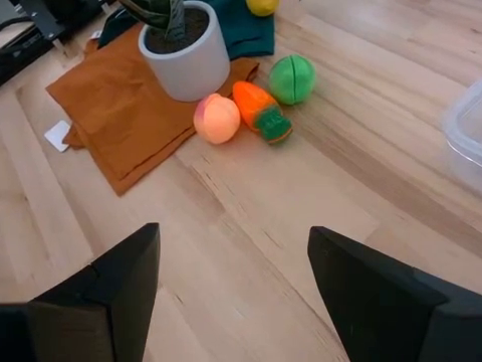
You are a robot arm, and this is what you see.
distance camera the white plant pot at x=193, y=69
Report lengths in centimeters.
The camera is 37.0 cm from the white plant pot at x=193, y=69.
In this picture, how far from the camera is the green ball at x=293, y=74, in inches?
Approximately 13.0 in.
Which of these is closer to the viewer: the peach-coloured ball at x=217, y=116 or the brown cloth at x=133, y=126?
The peach-coloured ball.
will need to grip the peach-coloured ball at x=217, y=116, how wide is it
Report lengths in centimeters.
I'd say 5.0 cm.
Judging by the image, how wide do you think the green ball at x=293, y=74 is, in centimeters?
Around 4.9 cm, I'd say.
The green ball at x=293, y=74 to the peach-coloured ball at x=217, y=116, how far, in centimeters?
~8.8 cm
